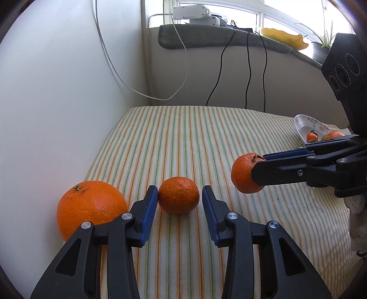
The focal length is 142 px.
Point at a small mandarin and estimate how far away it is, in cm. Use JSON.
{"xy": [179, 198], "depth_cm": 11.2}
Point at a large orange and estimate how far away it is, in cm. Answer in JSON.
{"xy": [89, 207], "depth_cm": 8.3}
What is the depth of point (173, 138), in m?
0.21
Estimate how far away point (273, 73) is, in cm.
32.9
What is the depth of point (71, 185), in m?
0.13
